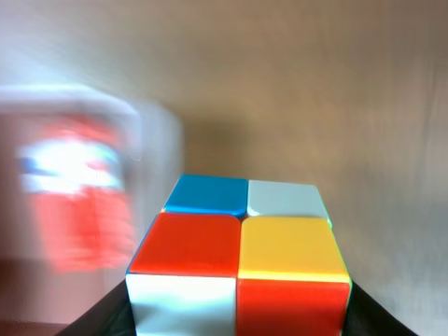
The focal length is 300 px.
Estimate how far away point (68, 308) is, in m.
0.263
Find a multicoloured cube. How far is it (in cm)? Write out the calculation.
Pixel: (237, 273)
Opposite edges: (135, 255), (340, 255)
Size in pixels = 340 − 135 = 205 px
Actual size ≈ 4.9 cm
Depth = focal length × actual size / size in pixels = 300 × 4.9 / 205 = 7.2 cm
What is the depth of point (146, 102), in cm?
23.8
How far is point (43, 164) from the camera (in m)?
0.250
